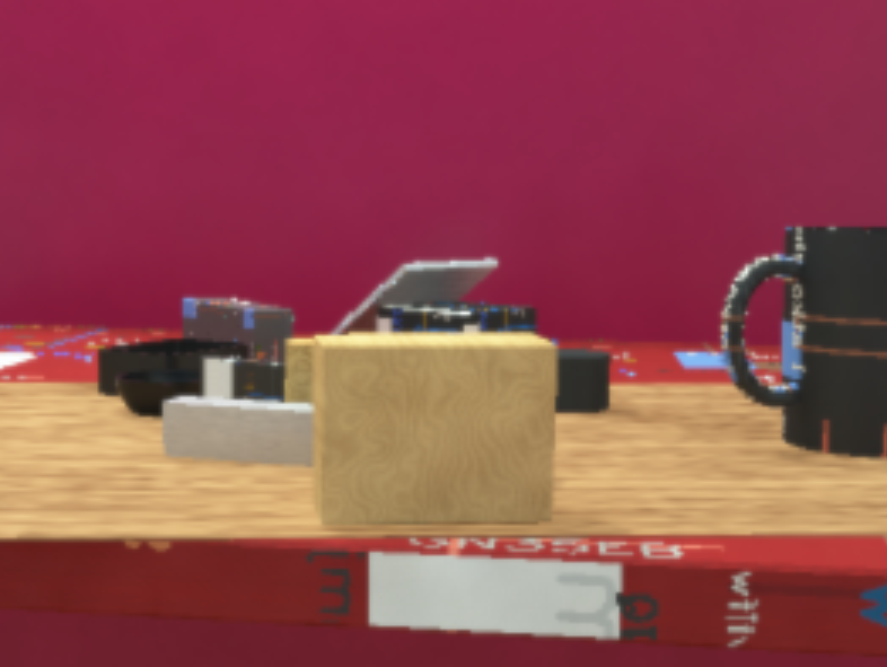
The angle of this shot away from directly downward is 84 degrees.
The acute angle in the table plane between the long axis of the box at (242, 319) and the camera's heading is 36 degrees.
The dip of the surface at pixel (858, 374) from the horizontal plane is 88 degrees.
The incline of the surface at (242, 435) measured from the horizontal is 90 degrees.
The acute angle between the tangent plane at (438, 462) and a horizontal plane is 90 degrees.
